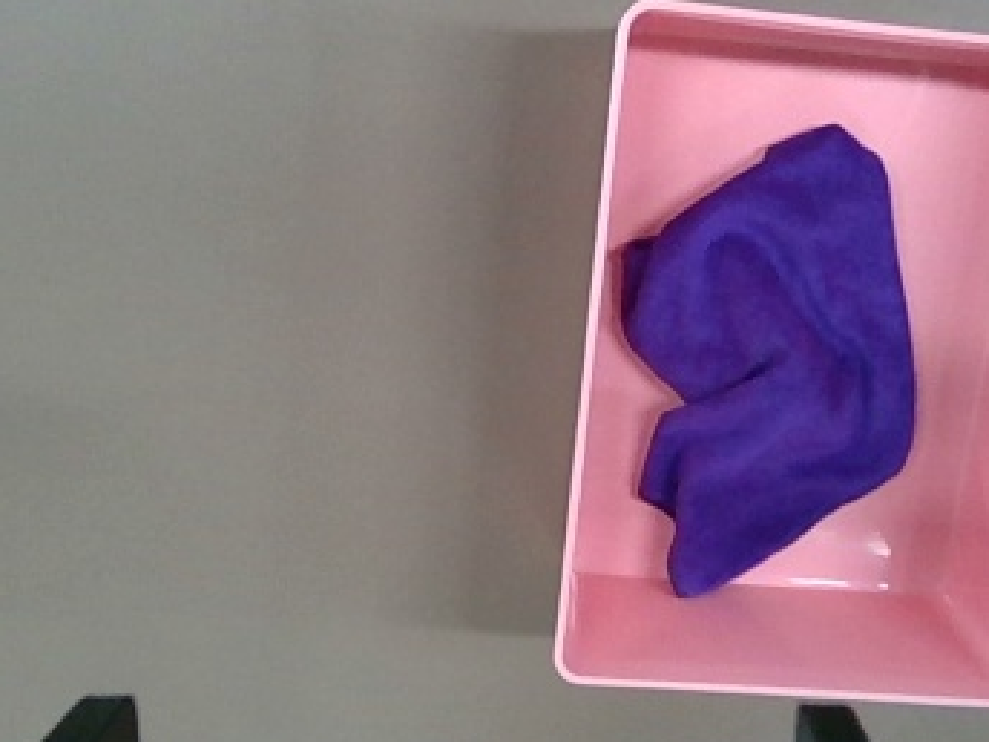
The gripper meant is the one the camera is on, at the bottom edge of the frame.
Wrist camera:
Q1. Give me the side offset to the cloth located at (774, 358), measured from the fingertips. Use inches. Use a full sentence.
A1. The horizontal offset in the image from the tool tip to the cloth located at (774, 358) is 5.0 in to the right.

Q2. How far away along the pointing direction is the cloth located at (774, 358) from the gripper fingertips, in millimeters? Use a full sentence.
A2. Measured along the approach axis, the fingertips are short of the cloth located at (774, 358) by 402 mm.

